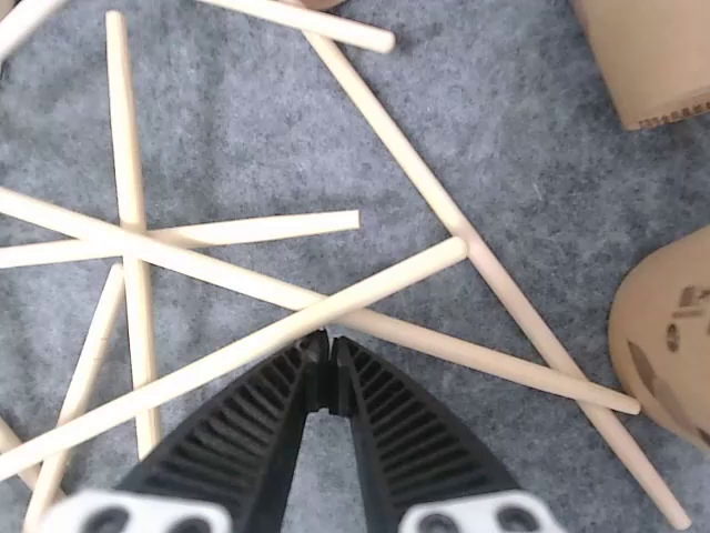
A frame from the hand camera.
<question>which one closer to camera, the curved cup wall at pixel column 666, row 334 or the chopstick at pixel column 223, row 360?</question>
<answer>The curved cup wall, by the look of it.</answer>
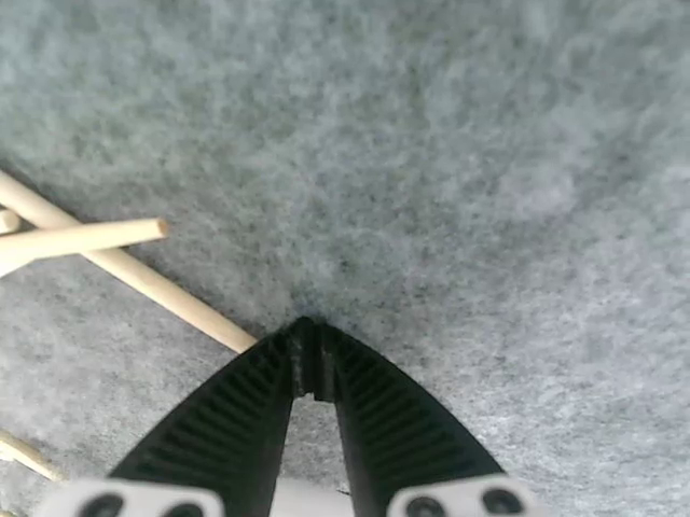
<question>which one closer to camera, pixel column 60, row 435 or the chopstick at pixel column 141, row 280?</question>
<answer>The chopstick at pixel column 141, row 280, by the look of it.</answer>
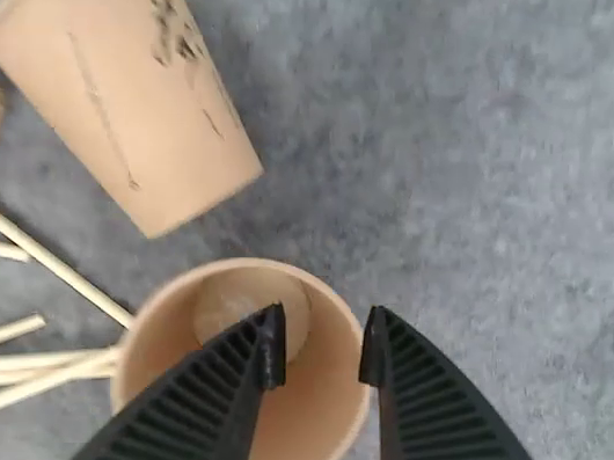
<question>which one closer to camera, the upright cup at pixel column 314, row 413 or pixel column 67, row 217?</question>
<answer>The upright cup at pixel column 314, row 413, by the look of it.</answer>
